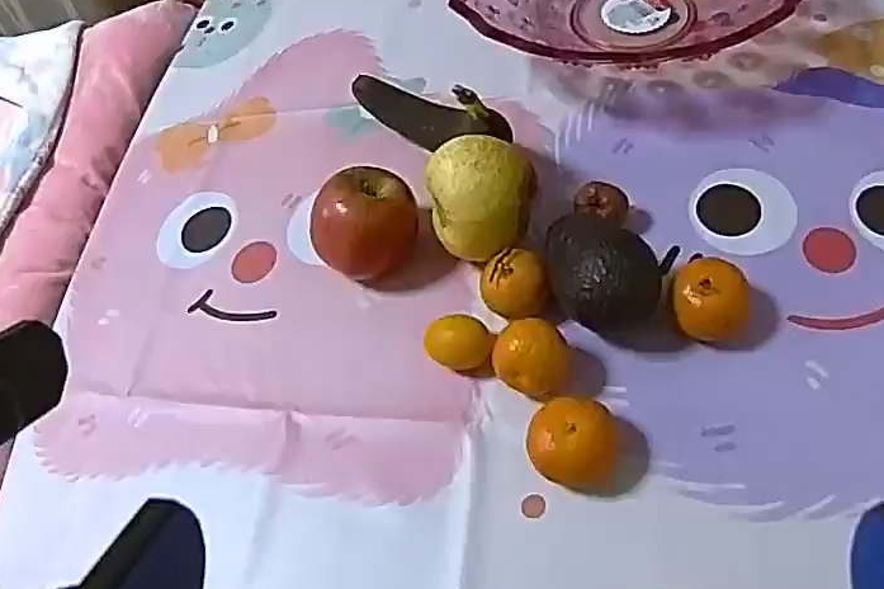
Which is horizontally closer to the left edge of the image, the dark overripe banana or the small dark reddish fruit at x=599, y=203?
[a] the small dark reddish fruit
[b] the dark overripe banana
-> b
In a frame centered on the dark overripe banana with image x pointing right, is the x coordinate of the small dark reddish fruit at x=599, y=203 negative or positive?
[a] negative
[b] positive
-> b
